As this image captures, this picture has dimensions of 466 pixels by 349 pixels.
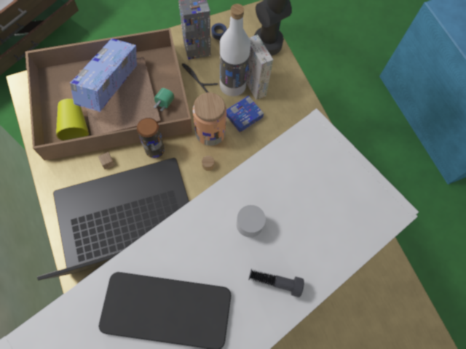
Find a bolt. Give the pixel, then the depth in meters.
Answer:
(279, 282), 0.531 meters

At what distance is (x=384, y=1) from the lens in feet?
7.291

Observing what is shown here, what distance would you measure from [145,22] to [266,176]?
69.22 inches

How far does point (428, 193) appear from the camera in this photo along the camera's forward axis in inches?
72.02

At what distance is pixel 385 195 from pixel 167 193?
0.622m

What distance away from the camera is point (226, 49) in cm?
104.1

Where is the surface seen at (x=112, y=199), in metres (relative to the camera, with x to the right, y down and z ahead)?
(-0.306, 0.064, 1.078)

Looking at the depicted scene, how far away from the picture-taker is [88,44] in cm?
118.4

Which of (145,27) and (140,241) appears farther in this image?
(145,27)

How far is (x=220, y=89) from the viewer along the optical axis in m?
1.224

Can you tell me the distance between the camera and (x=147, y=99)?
1.175 meters

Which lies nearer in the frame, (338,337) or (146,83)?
(338,337)

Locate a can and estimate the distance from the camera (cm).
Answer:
(151, 137), 102.2 cm

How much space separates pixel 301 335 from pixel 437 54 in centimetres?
122.9

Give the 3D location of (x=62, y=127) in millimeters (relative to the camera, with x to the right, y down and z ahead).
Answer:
(-430, -119, 1072)

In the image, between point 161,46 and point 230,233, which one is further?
point 161,46

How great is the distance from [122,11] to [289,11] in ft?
4.194

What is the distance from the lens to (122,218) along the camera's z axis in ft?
3.479

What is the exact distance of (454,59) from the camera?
1.556m
